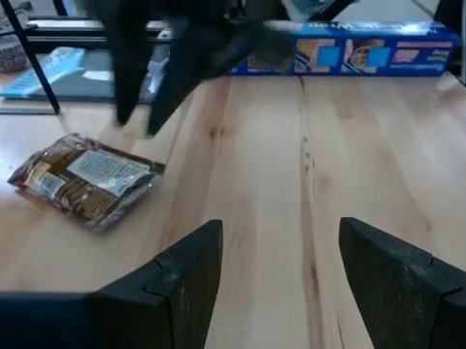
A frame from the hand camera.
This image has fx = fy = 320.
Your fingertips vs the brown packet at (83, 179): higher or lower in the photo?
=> lower
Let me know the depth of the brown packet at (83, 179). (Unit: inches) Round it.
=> 10 in
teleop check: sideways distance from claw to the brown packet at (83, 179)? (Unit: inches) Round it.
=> left 6 in
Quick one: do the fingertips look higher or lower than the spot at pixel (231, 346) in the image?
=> higher
